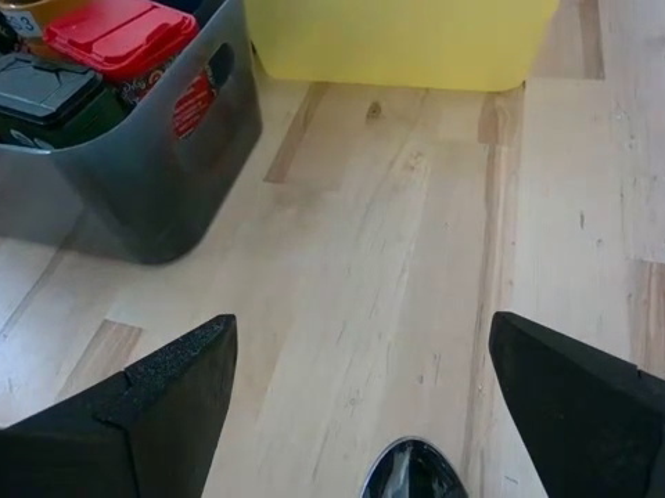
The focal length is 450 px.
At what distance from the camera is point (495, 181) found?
226 millimetres

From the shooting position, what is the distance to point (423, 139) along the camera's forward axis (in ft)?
0.818

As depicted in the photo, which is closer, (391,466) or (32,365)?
(391,466)

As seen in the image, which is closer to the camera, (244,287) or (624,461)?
(624,461)

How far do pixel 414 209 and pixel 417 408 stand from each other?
0.316 ft

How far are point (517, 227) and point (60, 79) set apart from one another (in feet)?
0.660

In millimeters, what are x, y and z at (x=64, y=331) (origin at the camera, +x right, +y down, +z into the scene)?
(-123, 38, 202)

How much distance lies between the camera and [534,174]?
225mm

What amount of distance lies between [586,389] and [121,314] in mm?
191

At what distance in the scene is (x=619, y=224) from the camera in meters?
0.202

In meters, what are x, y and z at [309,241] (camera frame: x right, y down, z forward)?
(-0.011, -0.004, 0.217)

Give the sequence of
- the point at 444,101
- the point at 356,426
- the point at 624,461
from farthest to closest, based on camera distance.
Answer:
the point at 444,101 > the point at 356,426 > the point at 624,461

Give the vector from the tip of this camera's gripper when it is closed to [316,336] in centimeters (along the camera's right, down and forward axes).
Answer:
(-1.5, 1.6, 7.7)

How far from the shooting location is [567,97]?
0.257 meters

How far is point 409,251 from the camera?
207mm

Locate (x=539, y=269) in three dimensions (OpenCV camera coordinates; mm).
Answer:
(89, 9, 193)

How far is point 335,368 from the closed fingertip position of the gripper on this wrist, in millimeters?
73

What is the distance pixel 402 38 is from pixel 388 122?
4.5 cm

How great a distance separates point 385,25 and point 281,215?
0.118 meters

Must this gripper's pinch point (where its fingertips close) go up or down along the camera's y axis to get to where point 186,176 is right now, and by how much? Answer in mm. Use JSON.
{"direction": "up", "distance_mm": 53}

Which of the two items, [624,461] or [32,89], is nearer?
[624,461]

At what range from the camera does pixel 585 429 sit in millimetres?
74

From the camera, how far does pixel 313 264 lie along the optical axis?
0.208 meters

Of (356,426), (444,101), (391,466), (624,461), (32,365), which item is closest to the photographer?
(624,461)

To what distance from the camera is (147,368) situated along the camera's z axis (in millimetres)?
75

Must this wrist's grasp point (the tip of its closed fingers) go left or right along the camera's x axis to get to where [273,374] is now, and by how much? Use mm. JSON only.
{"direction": "left", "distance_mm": 32}

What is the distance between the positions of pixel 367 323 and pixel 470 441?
0.193 ft
